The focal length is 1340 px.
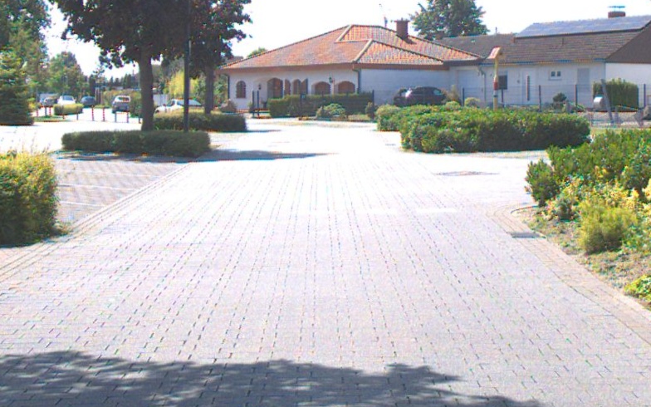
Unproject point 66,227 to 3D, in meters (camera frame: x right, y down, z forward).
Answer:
(-3.05, 0.25, 15.84)

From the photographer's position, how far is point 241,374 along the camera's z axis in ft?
24.5

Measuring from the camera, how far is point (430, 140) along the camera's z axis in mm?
34195

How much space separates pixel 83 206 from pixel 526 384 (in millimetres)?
12596

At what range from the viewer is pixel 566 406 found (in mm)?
6761

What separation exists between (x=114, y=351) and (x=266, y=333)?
0.99m

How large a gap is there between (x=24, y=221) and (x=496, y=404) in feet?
29.0

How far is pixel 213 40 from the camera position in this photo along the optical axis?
58.7m

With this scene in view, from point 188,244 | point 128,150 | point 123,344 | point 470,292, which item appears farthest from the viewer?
point 128,150

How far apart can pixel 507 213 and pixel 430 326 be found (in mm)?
7739

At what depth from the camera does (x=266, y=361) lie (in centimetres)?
776

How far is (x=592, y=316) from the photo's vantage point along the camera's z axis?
923cm

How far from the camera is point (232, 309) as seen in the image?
9772 mm

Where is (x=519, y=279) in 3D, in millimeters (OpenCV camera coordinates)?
(1618, 604, 11245)

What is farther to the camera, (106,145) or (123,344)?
(106,145)

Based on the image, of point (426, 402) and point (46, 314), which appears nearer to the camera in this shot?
point (426, 402)

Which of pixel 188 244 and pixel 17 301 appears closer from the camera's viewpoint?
pixel 17 301

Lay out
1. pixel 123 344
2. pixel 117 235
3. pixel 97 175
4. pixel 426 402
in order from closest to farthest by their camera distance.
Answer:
pixel 426 402, pixel 123 344, pixel 117 235, pixel 97 175

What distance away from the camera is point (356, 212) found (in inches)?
660

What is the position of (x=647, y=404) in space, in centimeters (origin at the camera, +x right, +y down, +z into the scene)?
(163, 97, 685)

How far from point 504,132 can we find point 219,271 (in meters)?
23.4

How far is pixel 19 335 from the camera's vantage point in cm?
899

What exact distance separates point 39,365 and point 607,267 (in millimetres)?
5477
